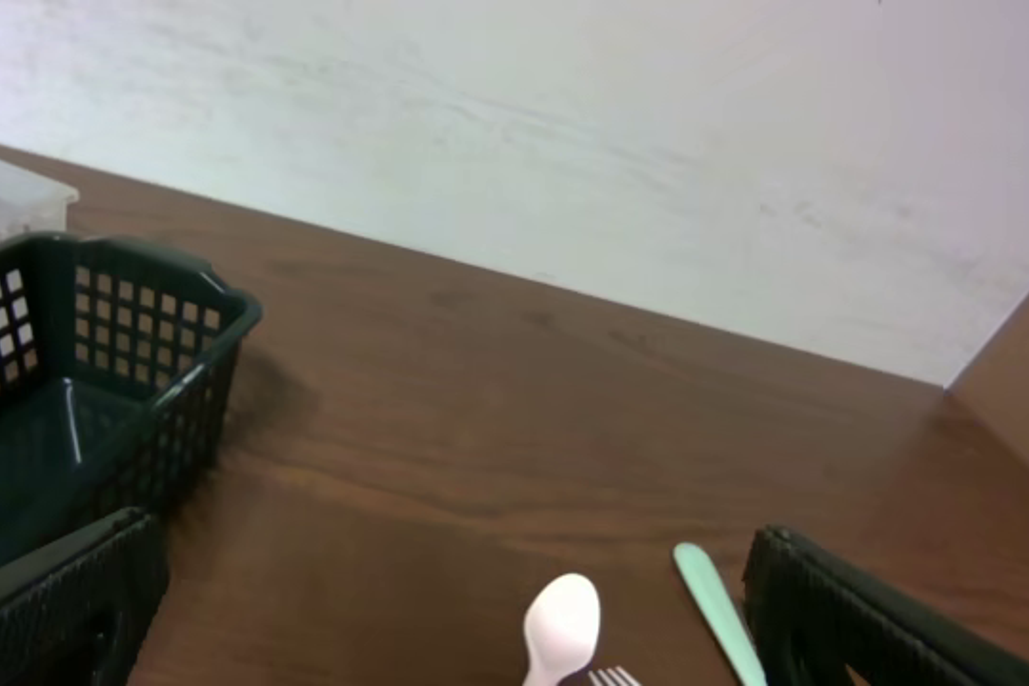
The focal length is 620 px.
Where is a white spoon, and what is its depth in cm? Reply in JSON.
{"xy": [563, 612], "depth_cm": 28.5}
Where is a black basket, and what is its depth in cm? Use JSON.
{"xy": [42, 359], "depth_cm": 33.3}
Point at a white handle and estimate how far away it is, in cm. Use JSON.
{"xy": [694, 563], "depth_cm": 34.0}
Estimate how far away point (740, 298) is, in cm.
62.1
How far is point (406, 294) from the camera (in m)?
0.535
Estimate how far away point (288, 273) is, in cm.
51.8
